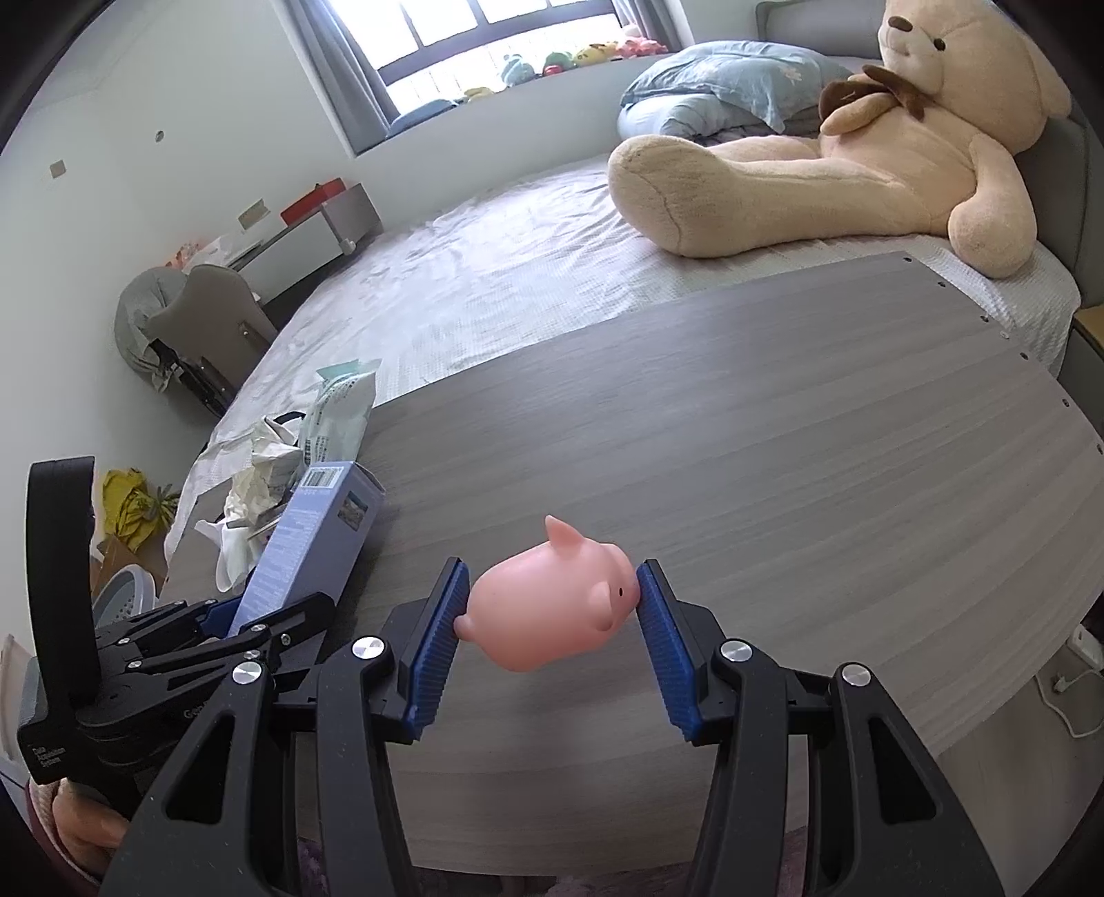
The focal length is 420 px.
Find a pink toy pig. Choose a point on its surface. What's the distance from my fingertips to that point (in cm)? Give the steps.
Where the fingertips would meet: pixel (556, 578), depth ≈ 12.9 cm
Pink toy pig: pixel (557, 599), depth ≈ 10.2 cm
Forward = object depth − fingertip depth = 10.2 − 12.9 = -2.7 cm
Right of the fingertips ≈ 0.0 cm
Down from the fingertips ≈ -0.2 cm
Straight-line distance = √(forward² + right² + down²) = √((-2.7)² + 0.0² + (-0.2)²) = 2.7 cm
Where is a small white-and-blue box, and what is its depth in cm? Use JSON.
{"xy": [316, 543], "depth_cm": 18.1}
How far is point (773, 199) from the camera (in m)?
0.438
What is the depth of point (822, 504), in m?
0.155
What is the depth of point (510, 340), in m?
0.518
